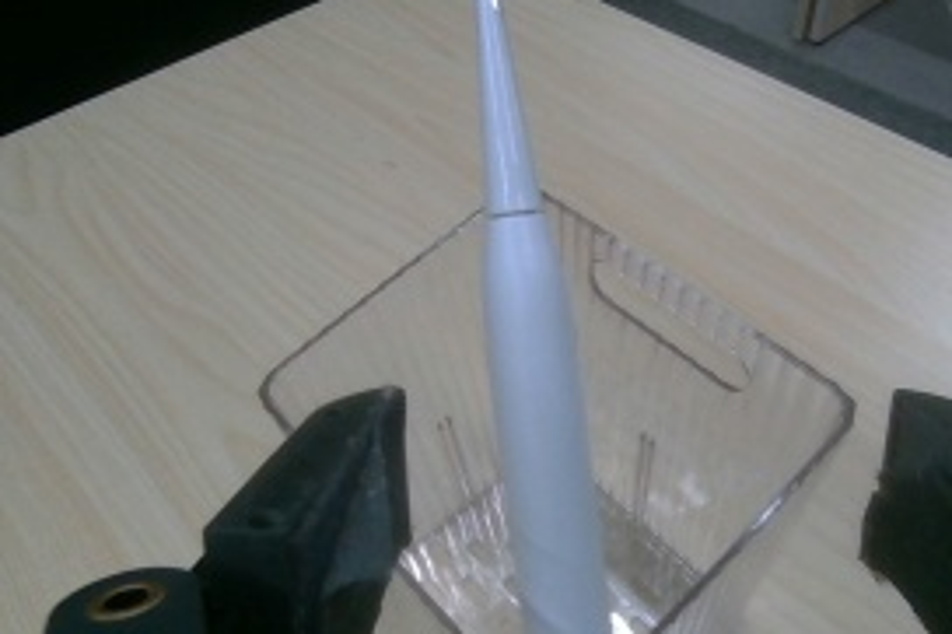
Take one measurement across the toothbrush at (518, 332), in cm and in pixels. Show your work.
Actual size: about 2.3 cm
Edges: (487, 337), (574, 326)
Size in the image = sqrt((574 - 487)^2 + (337 - 326)^2) = 88 px
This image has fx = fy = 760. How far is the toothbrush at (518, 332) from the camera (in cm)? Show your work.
Distance from the camera = focal length * actual size / size in the image = 760 * 2.3 / 88 = 19.9 cm
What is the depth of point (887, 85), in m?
1.52
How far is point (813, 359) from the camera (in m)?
0.32
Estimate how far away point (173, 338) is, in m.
0.33
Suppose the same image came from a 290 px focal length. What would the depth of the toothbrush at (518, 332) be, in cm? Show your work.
Distance from the camera = focal length * actual size / size in the image = 290 * 2.3 / 88 = 7.6 cm
